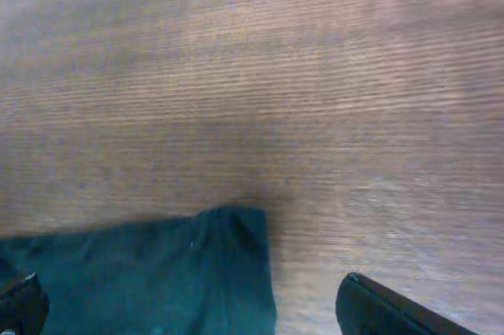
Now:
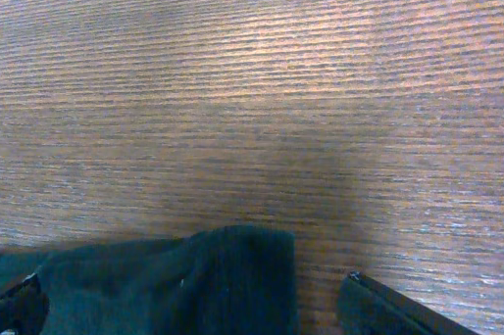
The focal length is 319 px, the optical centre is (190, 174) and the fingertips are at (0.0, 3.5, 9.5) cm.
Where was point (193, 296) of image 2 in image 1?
[199, 254]
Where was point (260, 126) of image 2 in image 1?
[243, 137]
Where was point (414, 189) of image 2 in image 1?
[347, 177]
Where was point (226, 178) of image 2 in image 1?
[219, 174]
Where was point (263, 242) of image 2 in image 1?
[245, 217]
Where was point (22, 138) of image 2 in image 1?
[65, 149]
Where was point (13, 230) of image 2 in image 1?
[63, 217]
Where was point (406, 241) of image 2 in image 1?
[341, 212]
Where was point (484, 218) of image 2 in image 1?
[392, 195]
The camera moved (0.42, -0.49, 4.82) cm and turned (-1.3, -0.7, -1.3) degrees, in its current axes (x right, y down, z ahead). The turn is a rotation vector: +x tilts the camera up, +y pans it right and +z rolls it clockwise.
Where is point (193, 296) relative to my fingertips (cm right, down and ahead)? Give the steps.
Match in image 1: (199, 254)
Lens distortion: small
Corrected for the turn = (199, 254) rotated by (1.3, 0.7, 1.3) degrees = (201, 247)
Parallax in y = 247 − 296 = -49 px
Pixels from centre = 247 − 174 = 73 px
Depth = (focal length × move down − pixels from centre × move ahead) / parallax = (319 × (-0.49) − 73 × 4.82) / (-49) = (-156.31 − 351.86) / (-49) = -508.17 / (-49) = 10.4 cm
Right of the camera = (x − centre x) × depth / focal length = (193 − 190) × 10.4 / 319 = 0.1 cm
Down from the camera = (y − centre y) × depth / focal length = (296 − 174) × 10.4 / 319 = 4.0 cm
Offset = (right, down, depth) − fingertips = (0.1, 4.0, 10.4) − (0.0, 3.5, 9.5) = (0.1, 0.5, 0.9) cm
Would closing now pinch that exact spot? maybe
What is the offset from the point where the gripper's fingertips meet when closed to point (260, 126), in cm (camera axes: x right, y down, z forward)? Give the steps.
Match in image 1: (243, 137)
Lens distortion: small
Corrected for the turn = (243, 137) rotated by (1.3, 0.7, 1.3) degrees = (248, 131)
Parallax in x = 248 − 260 = -12 px
Pixels from centre = 248 − 190 = 58 px
Depth = (focal length × move right − pixels from centre × move ahead) / parallax = (319 × 0.42 − 58 × 4.82) / (-12) = (133.98 − 279.56) / (-12) = -145.58 / (-12) = 12.1 cm
Right of the camera = (x − centre x) × depth / focal length = (260 − 190) × 12.1 / 319 = 2.7 cm
Down from the camera = (y − centre y) × depth / focal length = (126 − 174) × 12.1 / 319 = -1.8 cm
Offset = (right, down, depth) − fingertips = (2.7, -1.8, 12.1) − (0.0, 3.5, 9.5) = (2.7, -5.3, 2.6) cm
Would closing now pinch that exact spot? no
